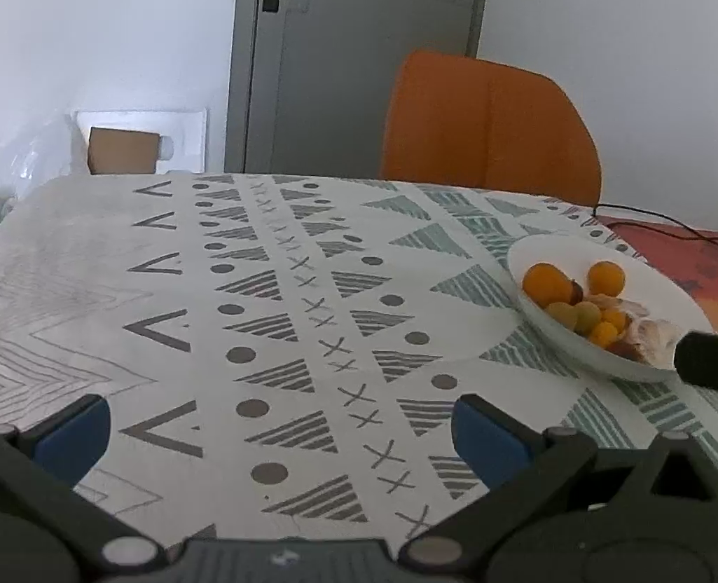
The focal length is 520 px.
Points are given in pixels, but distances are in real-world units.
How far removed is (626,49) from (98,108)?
1625 mm

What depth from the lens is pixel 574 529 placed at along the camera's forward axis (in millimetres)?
64

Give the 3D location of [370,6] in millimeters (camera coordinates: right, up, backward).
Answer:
(65, 969, -1596)

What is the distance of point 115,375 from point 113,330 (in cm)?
4.5

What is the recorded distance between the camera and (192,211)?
19.13 inches

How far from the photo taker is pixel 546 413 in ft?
1.050

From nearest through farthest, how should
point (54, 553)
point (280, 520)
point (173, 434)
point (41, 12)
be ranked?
point (54, 553)
point (280, 520)
point (173, 434)
point (41, 12)

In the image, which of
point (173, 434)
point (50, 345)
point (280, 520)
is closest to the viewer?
point (280, 520)

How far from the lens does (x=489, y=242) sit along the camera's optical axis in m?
0.528

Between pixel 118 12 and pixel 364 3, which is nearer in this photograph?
pixel 118 12

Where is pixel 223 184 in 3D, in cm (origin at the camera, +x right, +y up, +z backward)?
(-14.9, 11.9, -55.4)

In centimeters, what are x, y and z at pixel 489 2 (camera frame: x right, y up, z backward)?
(51.2, 103.7, -165.3)

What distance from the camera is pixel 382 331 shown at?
1.219 ft

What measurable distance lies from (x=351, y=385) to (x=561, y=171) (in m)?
0.802

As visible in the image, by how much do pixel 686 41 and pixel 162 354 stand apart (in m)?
1.224

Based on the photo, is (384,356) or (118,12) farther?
(118,12)

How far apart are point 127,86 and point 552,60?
136.9 centimetres

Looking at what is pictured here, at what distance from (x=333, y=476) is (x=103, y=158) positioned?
5.389ft

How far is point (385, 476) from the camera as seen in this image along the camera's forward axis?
260 mm

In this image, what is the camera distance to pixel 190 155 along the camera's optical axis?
167.5 cm

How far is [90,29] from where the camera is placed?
1.372 metres

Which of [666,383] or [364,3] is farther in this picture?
[364,3]

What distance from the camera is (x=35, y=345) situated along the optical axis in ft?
0.923
